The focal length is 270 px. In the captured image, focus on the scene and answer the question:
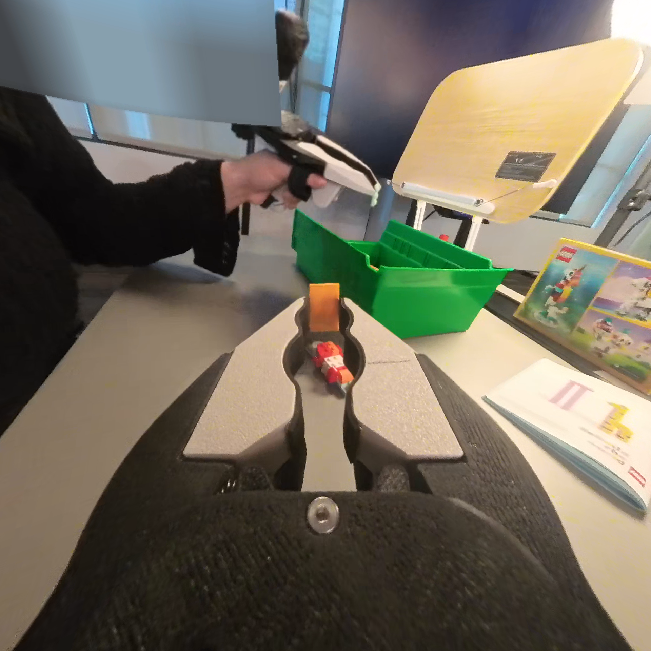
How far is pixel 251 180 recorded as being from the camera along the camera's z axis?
1.101ft

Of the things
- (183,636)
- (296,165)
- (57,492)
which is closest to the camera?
(183,636)

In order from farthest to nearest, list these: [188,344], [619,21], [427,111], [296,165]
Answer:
[427,111] → [619,21] → [296,165] → [188,344]

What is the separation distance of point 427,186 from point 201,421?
60.8 cm

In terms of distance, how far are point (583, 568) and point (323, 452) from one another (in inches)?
6.63

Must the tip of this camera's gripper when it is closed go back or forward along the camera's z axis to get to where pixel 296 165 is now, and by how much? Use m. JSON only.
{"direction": "forward", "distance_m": 0.159}

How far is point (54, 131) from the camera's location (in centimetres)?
28.3

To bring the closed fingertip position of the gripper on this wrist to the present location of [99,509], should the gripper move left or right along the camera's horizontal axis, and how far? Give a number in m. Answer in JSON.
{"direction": "left", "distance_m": 0.045}

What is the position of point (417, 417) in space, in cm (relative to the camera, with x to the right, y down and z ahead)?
(2.4, 2.5, 7.3)

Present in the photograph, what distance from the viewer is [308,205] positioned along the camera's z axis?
2797 millimetres

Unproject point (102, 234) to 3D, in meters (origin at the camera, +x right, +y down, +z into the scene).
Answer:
(-0.270, -0.111, 0.332)

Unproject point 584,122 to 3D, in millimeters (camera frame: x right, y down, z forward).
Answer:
(341, -267, 359)

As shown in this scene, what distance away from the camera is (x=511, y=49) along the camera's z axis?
1260mm

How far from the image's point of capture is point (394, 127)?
1.322 metres

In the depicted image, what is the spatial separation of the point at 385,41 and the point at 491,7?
48.6 centimetres

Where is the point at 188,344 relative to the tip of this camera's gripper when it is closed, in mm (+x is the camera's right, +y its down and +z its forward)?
(-139, 33, 125)

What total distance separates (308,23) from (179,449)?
3151 millimetres

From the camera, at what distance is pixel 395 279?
28.7cm

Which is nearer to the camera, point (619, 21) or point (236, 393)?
point (236, 393)

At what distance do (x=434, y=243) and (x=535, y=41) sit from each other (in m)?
1.622

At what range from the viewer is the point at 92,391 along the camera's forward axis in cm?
21.2

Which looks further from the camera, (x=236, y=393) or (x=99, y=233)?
(x=99, y=233)

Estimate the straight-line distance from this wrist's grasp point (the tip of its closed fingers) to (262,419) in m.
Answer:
0.091

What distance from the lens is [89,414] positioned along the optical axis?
19.5 cm

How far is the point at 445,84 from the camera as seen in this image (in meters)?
0.548

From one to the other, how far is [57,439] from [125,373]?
2.60 inches

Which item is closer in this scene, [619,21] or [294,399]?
[294,399]
